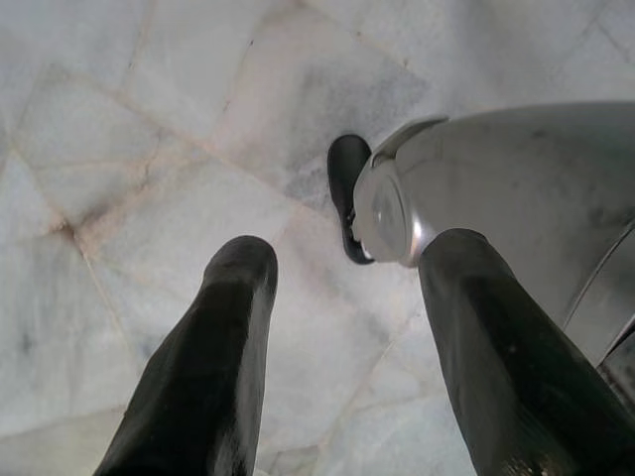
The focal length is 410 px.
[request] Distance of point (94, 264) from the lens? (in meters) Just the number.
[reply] 0.622
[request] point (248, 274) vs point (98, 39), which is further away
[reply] point (98, 39)
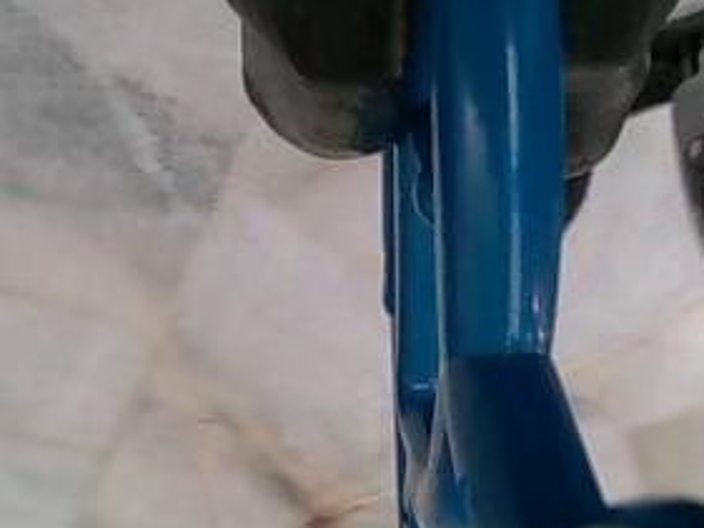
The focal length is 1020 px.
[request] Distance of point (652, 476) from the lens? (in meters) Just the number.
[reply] 1.095
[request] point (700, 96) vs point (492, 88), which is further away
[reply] point (700, 96)
